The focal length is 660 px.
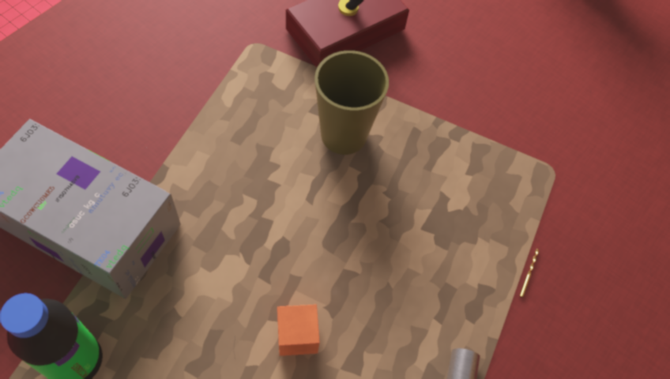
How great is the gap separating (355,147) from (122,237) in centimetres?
26.5

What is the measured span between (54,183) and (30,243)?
0.261 ft

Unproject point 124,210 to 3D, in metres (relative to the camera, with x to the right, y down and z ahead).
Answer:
(-0.195, 0.019, 0.608)

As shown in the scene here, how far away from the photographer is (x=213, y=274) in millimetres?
656

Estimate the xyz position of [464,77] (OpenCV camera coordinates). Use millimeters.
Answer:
(158, -136, 799)

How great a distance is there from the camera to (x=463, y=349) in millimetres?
611

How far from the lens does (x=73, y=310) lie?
0.63 metres

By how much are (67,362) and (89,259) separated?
0.300 ft

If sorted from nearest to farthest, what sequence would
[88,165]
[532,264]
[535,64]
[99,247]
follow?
1. [99,247]
2. [88,165]
3. [532,264]
4. [535,64]

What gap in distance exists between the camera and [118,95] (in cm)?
75.2

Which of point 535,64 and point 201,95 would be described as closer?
point 201,95

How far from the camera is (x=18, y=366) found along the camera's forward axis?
0.60 metres

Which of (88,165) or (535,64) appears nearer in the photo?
(88,165)

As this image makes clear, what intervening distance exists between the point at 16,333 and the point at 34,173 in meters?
0.19

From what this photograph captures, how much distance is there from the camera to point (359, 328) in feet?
2.10

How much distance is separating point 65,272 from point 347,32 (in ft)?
1.32

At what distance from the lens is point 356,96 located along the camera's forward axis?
2.373 feet

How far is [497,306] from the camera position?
25.99 inches

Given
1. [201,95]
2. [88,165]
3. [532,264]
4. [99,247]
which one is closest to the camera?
[99,247]

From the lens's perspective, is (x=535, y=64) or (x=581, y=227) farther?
(x=535, y=64)

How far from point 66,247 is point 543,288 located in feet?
1.52

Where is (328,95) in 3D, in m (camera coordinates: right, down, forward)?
(-0.007, -0.102, 0.711)

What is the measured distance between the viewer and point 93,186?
61.7 cm
